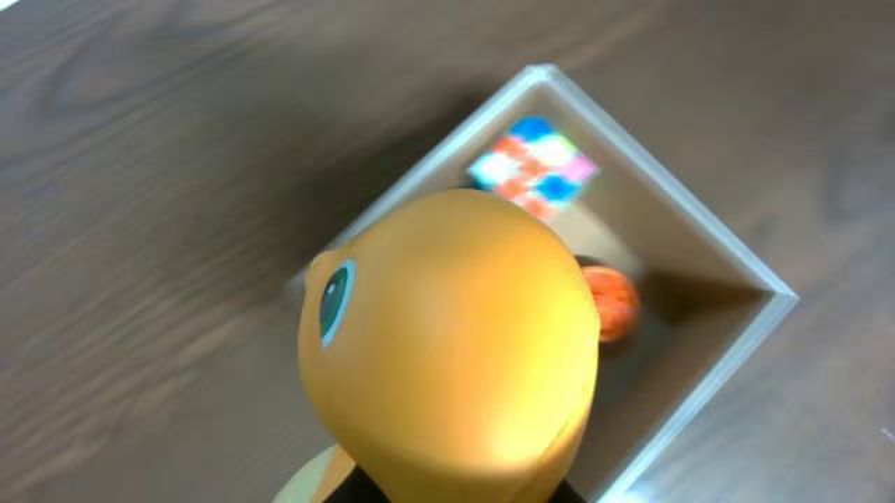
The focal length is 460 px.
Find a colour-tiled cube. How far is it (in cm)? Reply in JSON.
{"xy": [536, 169], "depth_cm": 29.2}
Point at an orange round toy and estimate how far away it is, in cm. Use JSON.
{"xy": [613, 291], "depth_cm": 30.8}
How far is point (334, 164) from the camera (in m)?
0.35
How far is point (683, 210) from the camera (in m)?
0.25
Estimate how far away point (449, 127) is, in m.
0.36
